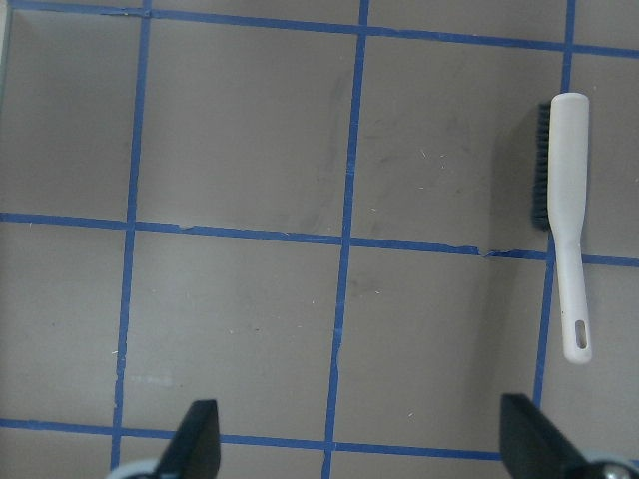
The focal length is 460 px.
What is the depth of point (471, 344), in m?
0.53
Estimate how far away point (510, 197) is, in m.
0.53
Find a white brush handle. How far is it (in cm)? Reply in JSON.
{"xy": [569, 107], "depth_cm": 47.3}
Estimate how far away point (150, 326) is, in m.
0.53
